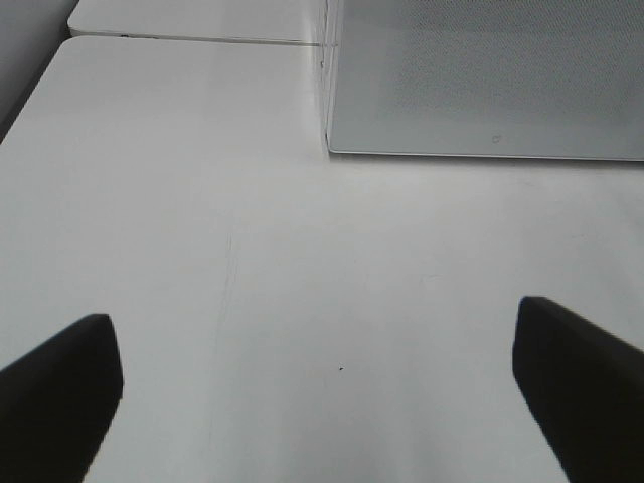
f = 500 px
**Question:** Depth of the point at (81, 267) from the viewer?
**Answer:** approximately 40.3 centimeters

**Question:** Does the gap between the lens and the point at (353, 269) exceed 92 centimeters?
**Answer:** no

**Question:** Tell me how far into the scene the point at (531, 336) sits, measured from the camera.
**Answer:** approximately 11.3 centimeters

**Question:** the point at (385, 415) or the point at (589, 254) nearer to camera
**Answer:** the point at (385, 415)

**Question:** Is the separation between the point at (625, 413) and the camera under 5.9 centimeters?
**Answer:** no

